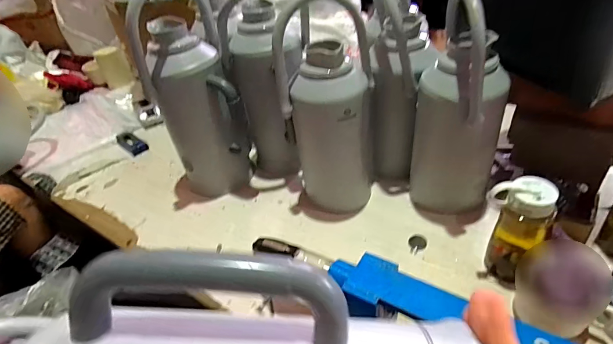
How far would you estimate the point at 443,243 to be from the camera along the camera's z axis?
0.72 meters

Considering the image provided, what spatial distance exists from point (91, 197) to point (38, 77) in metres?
0.81

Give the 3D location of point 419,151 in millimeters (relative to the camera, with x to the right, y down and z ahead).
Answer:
(237, -42, 749)

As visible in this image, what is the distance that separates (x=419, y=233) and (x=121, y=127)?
1.04 meters

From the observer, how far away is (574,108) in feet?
2.10

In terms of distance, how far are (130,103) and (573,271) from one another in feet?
4.51

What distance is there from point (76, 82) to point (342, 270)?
4.905 feet

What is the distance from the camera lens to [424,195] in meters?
0.79

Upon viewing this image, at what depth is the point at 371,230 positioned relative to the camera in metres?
0.77

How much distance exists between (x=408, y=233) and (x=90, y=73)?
4.500ft

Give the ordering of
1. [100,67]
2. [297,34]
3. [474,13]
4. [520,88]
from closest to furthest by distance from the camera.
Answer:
[474,13]
[520,88]
[297,34]
[100,67]

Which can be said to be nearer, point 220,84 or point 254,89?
point 220,84

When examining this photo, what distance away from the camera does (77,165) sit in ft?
3.60

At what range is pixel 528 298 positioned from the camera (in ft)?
1.81

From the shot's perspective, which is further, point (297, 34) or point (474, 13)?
point (297, 34)

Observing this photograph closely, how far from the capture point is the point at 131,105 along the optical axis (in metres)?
1.35

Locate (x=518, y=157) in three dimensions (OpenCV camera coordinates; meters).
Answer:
(0.458, -0.031, 0.759)

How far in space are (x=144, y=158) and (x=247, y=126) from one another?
366 millimetres

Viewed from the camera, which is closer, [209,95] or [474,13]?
[474,13]

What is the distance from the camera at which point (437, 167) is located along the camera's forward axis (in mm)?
716

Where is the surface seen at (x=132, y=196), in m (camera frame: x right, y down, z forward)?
(-0.439, 0.065, 0.967)

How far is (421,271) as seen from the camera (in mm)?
672

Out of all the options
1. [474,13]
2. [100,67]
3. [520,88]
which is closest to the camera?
[474,13]
